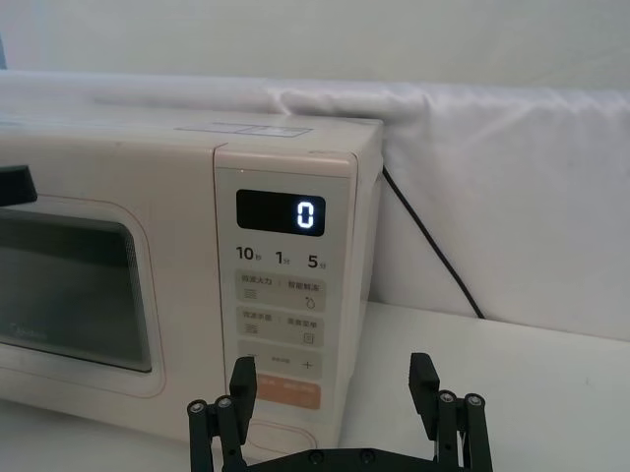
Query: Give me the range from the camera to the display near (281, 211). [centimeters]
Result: 22.0 centimeters.
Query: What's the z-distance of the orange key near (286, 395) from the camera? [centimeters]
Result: 26.7 centimeters.
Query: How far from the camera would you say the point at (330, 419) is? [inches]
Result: 10.5 inches.
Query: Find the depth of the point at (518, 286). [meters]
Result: 0.498 meters.
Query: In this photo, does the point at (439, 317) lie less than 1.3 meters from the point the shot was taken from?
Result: Yes.
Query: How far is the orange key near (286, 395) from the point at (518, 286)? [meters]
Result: 0.368 meters.
